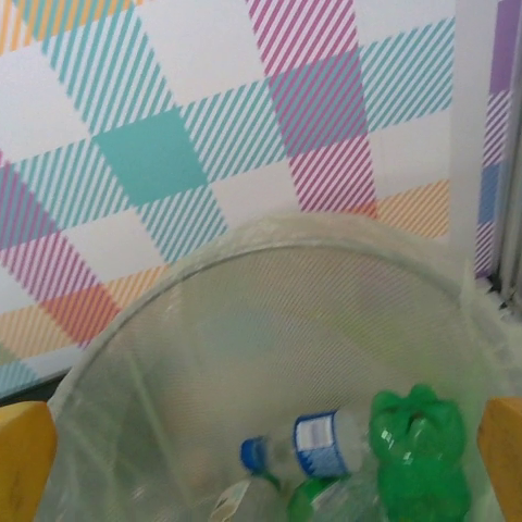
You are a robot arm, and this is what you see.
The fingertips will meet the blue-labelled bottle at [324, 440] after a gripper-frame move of 0.055 m to the right, 0.231 m down and 0.197 m forward.
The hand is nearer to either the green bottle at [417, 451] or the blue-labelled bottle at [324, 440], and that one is the green bottle.
